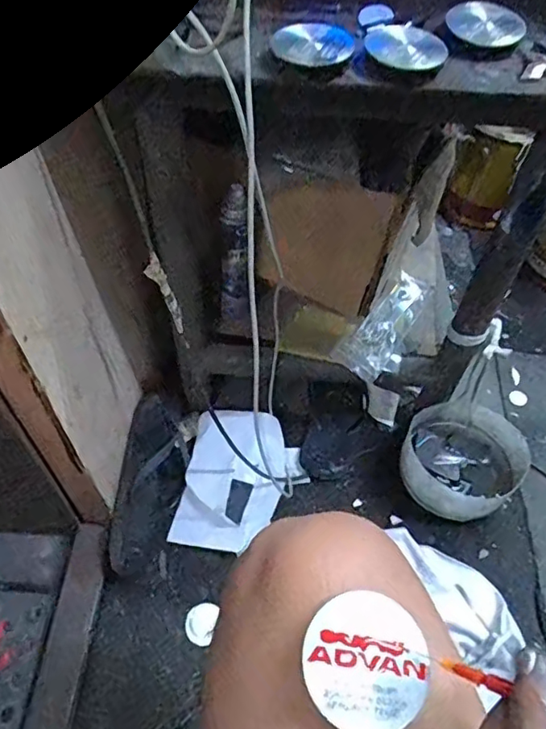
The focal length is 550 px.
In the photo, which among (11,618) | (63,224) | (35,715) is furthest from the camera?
(11,618)

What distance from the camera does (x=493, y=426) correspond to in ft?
2.570

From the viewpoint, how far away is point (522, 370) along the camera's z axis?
906 mm

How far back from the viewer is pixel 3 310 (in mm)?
399

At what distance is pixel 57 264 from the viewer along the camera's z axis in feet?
1.593

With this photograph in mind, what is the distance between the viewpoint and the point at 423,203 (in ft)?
2.075

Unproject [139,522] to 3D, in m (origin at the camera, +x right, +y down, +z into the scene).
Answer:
(-0.170, 0.202, 0.704)

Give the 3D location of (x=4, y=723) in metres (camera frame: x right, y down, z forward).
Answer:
(-0.295, 0.395, 0.607)

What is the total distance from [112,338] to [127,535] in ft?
0.802

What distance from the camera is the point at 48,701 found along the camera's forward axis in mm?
614

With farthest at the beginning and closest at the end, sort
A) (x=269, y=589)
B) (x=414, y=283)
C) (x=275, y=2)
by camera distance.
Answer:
(x=414, y=283) > (x=275, y=2) > (x=269, y=589)

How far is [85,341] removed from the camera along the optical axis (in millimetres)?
561

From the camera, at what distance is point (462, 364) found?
0.736 m

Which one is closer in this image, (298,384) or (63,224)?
(63,224)

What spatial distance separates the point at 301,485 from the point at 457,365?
0.890 feet

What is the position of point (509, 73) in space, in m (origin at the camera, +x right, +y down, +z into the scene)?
(0.167, -0.206, 0.391)

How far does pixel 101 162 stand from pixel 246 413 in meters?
0.372

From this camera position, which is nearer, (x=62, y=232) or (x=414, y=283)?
(x=62, y=232)

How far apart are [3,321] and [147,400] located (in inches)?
14.63

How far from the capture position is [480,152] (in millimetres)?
977

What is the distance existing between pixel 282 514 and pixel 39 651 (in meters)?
0.335

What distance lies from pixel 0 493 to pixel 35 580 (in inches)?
5.37

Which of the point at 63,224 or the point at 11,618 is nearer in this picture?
the point at 63,224
